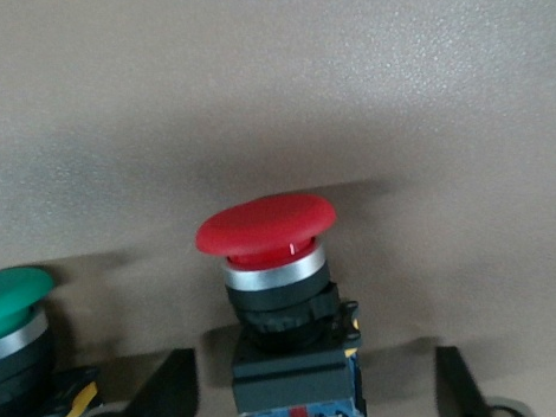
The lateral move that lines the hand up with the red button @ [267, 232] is 1.0 cm left.
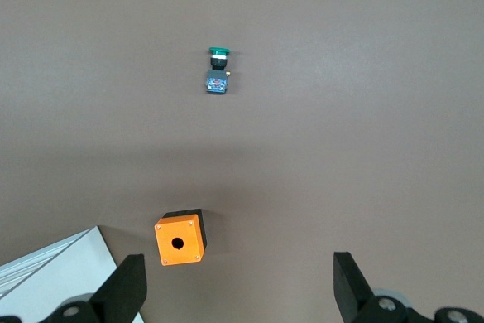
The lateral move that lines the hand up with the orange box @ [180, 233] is 12.7 cm left.
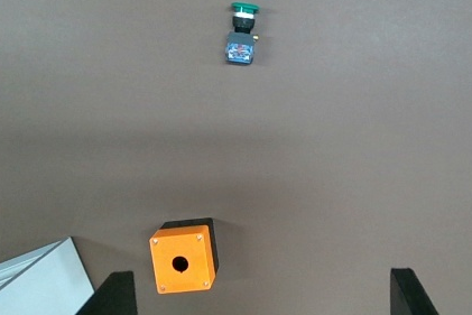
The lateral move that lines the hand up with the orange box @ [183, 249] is 12.8 cm left.
